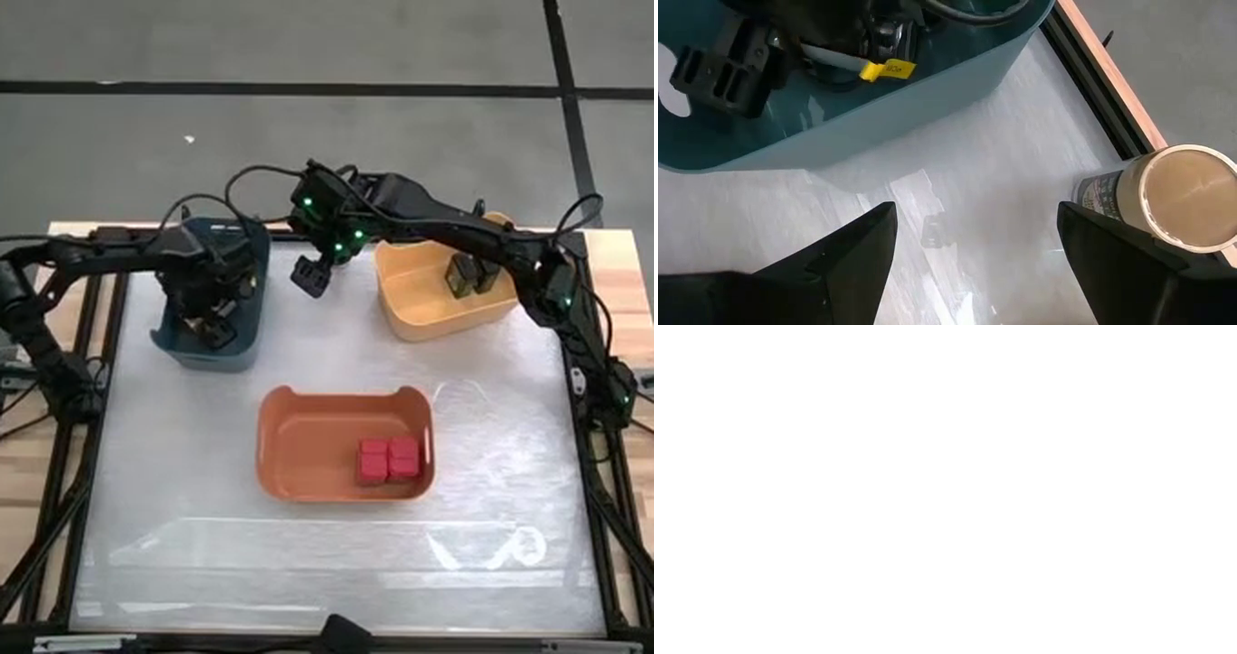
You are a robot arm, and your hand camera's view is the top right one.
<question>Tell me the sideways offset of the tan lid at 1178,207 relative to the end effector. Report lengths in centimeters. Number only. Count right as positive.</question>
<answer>11.5</answer>
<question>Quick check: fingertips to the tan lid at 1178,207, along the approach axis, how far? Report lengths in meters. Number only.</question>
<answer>0.048</answer>
